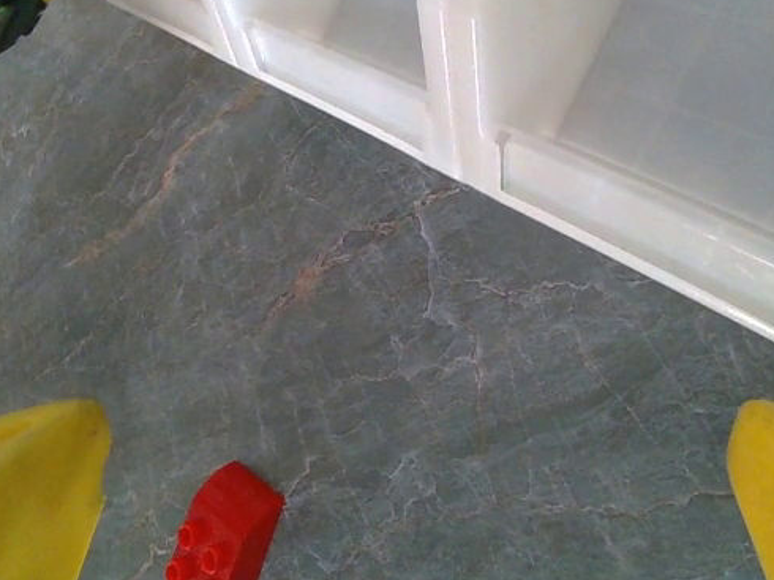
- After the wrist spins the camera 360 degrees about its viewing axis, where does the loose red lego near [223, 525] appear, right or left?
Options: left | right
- left
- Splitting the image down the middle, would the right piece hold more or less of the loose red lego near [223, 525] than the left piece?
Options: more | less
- less
